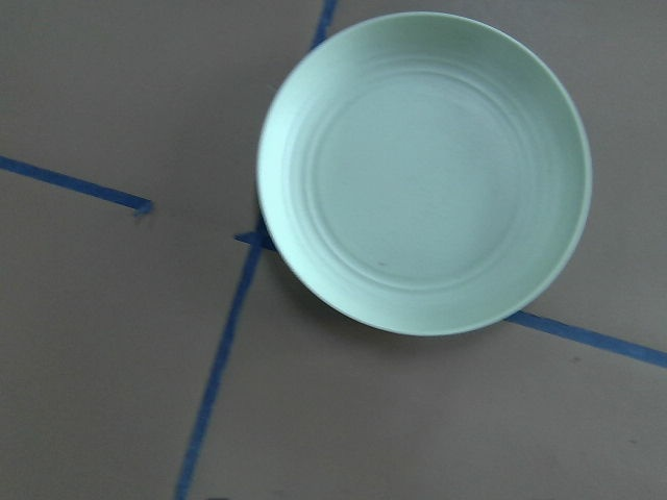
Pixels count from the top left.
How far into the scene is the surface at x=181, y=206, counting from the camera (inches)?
About 15.1 in

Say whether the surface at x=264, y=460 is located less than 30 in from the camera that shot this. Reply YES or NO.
YES

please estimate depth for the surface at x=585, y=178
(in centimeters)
About 33.0 cm

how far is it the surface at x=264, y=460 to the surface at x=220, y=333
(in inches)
About 3.9 in

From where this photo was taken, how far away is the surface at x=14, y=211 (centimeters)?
About 39.8 cm

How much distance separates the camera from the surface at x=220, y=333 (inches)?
About 14.5 in

